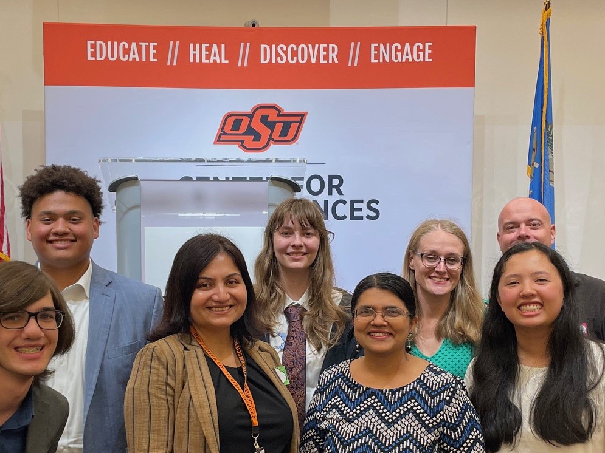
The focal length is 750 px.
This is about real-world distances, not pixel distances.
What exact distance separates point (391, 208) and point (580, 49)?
7.67 feet

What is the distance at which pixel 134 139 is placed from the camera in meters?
5.20

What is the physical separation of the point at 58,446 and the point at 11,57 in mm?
4871

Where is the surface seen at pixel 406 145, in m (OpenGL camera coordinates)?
(0.72, 0.56, -5.34)

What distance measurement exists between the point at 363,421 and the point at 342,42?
3.95m

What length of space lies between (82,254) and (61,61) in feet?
10.9

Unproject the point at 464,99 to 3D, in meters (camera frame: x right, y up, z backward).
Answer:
(1.12, 0.88, -5.32)

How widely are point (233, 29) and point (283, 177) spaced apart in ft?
3.54

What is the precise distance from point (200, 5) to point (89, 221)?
4356 mm

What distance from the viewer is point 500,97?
6.29 meters

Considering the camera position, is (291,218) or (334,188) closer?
(291,218)

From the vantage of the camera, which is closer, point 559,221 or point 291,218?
point 291,218

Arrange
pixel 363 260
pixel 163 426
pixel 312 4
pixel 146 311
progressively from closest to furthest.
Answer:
pixel 163 426 → pixel 146 311 → pixel 363 260 → pixel 312 4

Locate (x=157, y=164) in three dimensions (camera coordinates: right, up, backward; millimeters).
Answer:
(-998, 417, -5122)

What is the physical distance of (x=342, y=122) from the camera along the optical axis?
5340mm

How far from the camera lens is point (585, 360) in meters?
1.82

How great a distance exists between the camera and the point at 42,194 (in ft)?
7.11

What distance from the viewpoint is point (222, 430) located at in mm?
1764

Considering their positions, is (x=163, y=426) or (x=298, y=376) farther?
(x=298, y=376)

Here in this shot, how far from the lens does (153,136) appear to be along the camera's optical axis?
5.22 meters

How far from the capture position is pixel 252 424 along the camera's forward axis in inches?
70.2

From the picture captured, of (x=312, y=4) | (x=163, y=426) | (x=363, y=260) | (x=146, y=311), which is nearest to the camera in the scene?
(x=163, y=426)

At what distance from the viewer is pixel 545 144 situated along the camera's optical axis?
18.4ft
